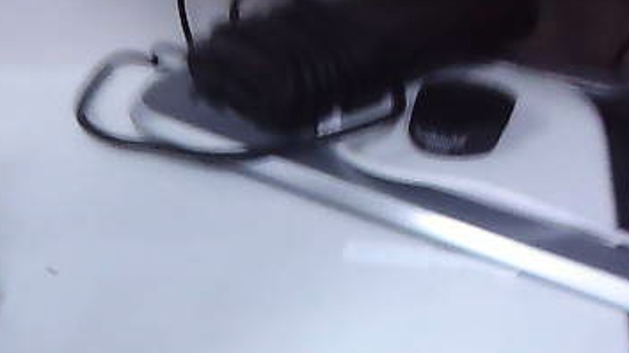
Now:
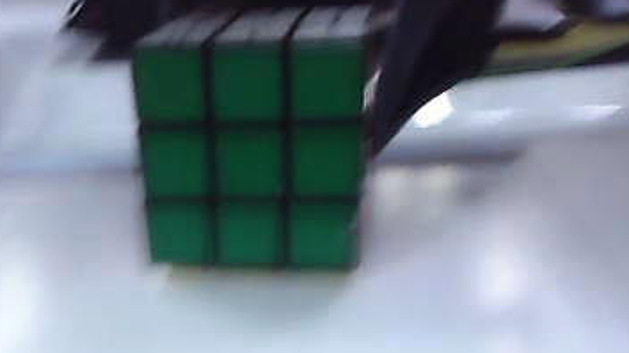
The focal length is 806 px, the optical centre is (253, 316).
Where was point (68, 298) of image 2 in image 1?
out of view
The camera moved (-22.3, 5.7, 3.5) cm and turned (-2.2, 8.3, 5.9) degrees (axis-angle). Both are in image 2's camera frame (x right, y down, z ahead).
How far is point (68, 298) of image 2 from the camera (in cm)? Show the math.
Match in image 1: out of view, so can't triangulate
Depth by eye: about 20.2 cm
